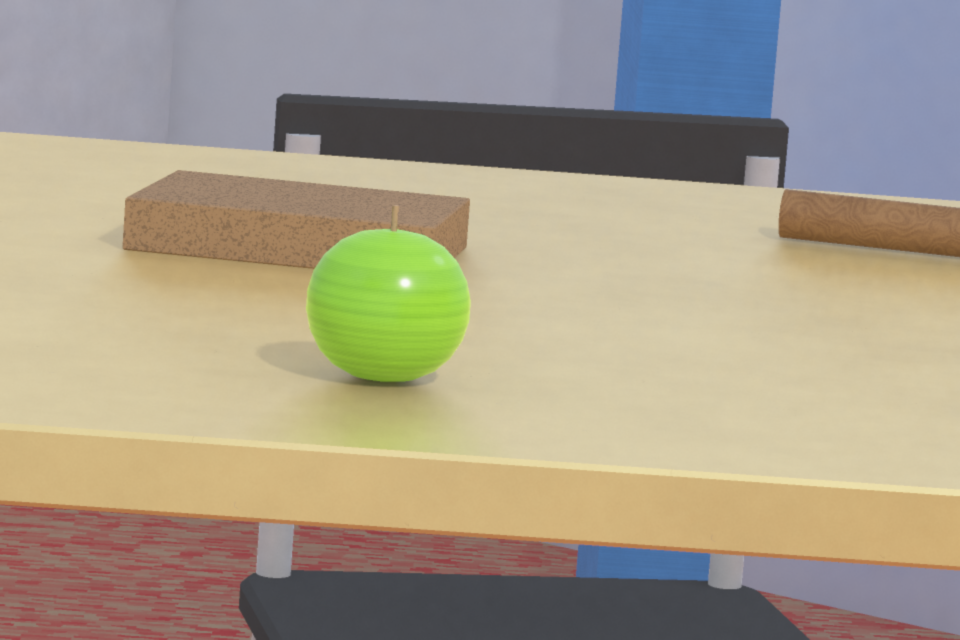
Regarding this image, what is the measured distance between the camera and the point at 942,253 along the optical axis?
6.479ft

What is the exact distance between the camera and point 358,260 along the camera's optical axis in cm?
151.3

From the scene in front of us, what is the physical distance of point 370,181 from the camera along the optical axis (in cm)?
209.4

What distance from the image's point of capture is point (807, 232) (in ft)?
6.514

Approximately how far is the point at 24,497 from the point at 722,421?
0.912ft

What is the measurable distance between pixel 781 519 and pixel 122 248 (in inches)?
19.41

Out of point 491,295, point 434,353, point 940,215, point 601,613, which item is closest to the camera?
point 434,353

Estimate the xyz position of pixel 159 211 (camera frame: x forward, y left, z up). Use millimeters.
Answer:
(1801, 148, 50)

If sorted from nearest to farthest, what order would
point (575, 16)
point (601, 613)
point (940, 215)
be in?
point (940, 215) → point (601, 613) → point (575, 16)

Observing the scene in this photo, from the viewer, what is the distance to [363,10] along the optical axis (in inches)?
215.35

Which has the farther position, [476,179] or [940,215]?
[476,179]

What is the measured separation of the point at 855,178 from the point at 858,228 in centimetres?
310.9

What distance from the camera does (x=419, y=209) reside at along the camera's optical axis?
1.833 m

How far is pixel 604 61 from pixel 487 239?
335.6cm

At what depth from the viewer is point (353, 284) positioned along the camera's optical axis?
1.509 meters

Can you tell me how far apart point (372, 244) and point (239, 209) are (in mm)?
286

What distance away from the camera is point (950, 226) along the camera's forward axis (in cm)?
196.6

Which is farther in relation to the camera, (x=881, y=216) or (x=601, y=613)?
(x=601, y=613)

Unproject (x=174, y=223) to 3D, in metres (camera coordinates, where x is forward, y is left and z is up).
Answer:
(1.801, 0.141, 0.044)

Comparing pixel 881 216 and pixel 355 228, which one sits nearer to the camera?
pixel 355 228

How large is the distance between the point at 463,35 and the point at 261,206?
3.594 metres

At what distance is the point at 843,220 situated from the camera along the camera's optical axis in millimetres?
1978

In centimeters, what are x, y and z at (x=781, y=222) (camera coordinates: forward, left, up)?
(198.6, -15.3, 5.0)
